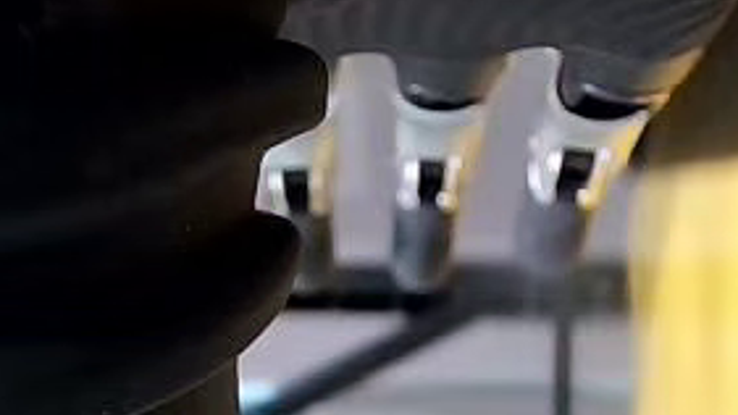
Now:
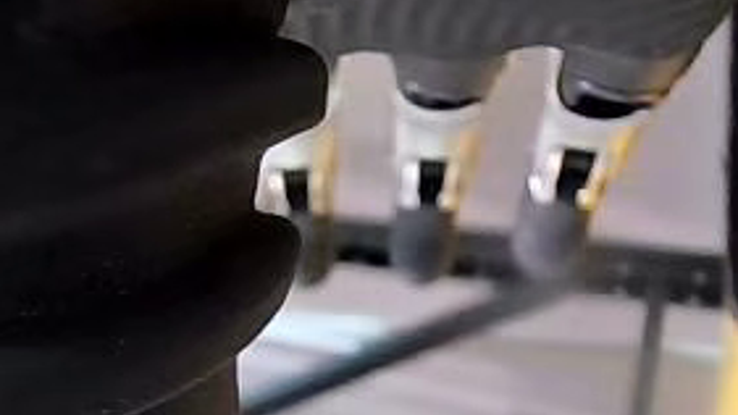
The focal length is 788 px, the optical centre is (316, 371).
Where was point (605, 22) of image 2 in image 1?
on the gripper
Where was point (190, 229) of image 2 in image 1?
on the gripper
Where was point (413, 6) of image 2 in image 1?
on the gripper
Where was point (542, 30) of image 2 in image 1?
on the gripper
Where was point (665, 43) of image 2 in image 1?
on the gripper
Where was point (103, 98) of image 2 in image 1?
on the gripper
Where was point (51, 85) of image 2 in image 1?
on the gripper
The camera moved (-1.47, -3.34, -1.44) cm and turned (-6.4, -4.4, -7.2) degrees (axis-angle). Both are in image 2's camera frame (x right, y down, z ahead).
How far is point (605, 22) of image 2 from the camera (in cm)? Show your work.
In image 1: it moves with the camera, so can't triangulate
Depth ≈ 9.4 cm
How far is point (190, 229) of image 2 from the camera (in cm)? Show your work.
In image 1: it moves with the camera, so can't triangulate
Depth ≈ 6.6 cm
